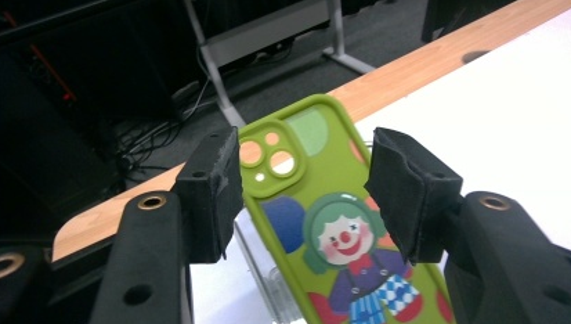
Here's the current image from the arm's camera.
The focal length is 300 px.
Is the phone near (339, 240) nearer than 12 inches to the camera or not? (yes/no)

yes

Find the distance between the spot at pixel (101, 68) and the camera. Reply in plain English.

Depth: 56.5 inches.

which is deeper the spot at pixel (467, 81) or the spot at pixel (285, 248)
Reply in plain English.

The more distant is the spot at pixel (467, 81).

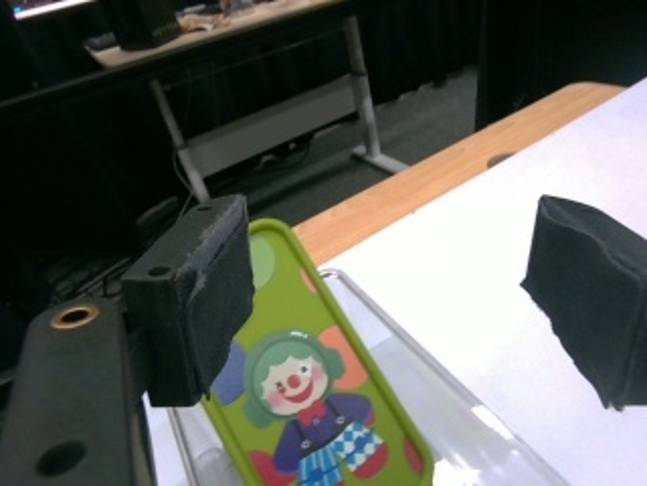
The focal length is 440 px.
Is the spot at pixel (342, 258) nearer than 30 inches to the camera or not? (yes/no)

yes

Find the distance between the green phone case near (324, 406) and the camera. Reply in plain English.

Depth: 7.8 inches.

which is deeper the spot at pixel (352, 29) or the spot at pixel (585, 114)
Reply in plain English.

The more distant is the spot at pixel (352, 29).

